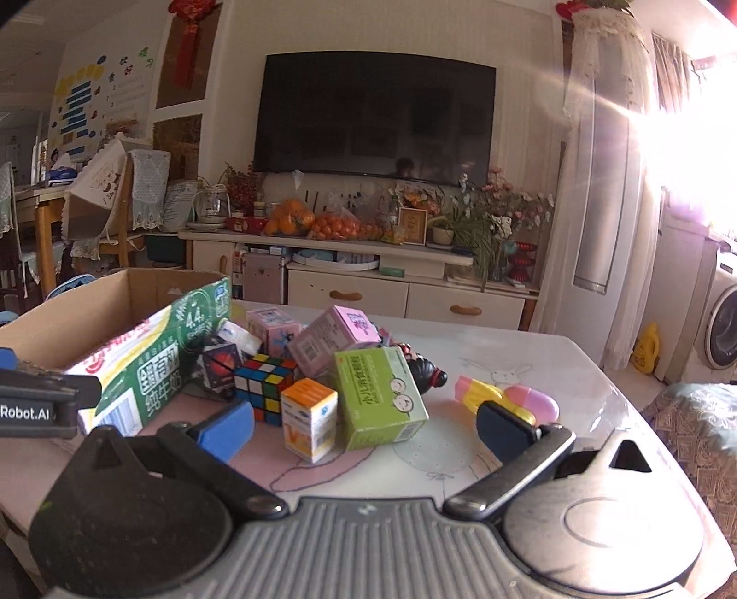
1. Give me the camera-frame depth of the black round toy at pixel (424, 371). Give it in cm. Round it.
36
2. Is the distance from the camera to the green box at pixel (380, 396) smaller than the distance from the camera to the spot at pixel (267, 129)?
Yes.
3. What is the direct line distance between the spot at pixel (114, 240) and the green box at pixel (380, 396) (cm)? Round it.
166
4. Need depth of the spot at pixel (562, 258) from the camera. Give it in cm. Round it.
125
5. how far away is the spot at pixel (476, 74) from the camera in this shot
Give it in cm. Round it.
124
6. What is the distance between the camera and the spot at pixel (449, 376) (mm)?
434
